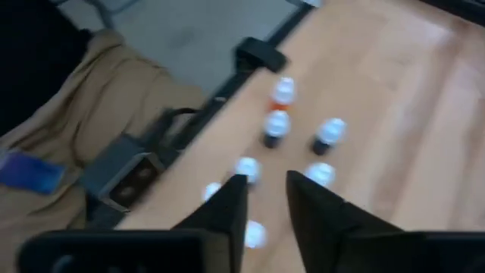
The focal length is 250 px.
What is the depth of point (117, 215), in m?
0.197
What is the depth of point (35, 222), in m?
0.437
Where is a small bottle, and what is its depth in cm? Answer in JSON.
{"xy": [330, 132], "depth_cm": 19.9}
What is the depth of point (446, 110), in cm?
26.2
